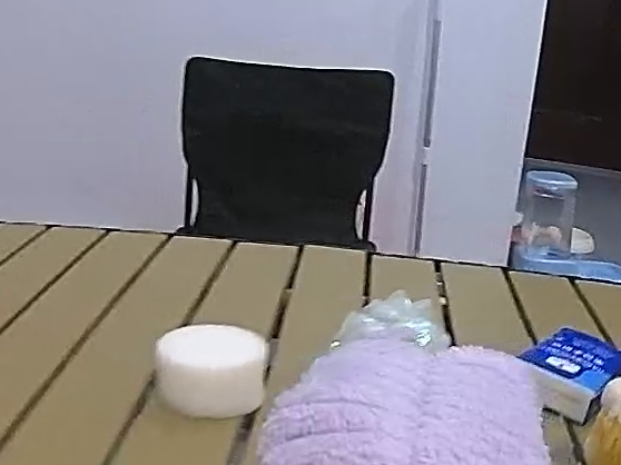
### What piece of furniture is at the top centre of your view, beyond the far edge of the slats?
A black chair

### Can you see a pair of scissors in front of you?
No, I don't see any scissors.

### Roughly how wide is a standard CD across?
About 12 centimetres

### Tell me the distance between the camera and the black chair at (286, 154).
Roughly 1382 mm from the viewpoint.

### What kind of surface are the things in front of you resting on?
A tan slatted tabletop

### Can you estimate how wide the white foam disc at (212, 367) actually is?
I'd estimate 60 mm.

